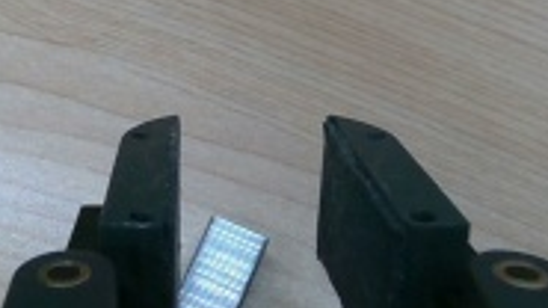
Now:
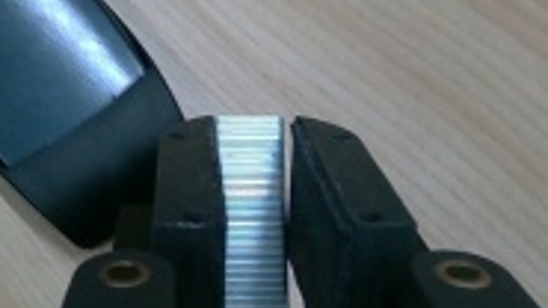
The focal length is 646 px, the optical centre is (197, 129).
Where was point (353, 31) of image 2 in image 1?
out of view
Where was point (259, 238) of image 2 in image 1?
moved
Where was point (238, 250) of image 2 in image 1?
moved
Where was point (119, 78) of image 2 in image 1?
out of view
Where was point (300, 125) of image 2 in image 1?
on the gripper
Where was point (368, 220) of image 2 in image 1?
on the gripper
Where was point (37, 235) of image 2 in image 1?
out of view
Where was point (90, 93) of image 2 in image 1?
out of view
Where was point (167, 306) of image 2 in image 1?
on the gripper
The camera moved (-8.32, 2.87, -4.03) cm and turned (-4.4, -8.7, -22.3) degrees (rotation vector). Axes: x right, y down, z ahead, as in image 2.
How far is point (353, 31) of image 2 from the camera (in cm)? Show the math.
Match in image 1: out of view, so can't triangulate
Estimated depth ~ 18.8 cm
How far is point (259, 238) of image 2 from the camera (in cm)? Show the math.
Match in image 1: it moved, so can't triangulate
Estimated depth ~ 10.0 cm
